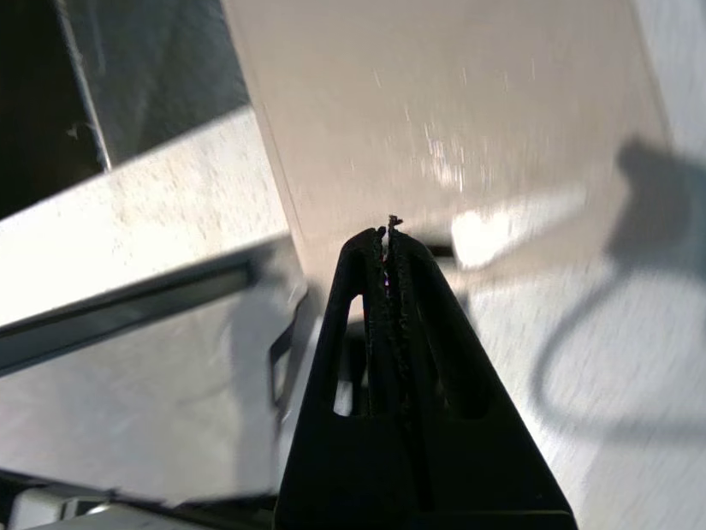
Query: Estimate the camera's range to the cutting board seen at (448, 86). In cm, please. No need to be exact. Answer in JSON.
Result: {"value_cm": 35}
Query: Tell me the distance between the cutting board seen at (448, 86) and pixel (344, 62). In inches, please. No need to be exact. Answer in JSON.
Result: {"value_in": 3}
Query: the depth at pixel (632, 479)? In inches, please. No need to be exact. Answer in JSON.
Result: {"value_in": 14}
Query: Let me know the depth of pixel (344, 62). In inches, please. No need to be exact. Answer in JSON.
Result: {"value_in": 15}
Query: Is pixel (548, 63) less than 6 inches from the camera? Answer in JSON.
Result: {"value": false}
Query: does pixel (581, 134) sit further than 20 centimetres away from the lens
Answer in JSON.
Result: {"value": true}
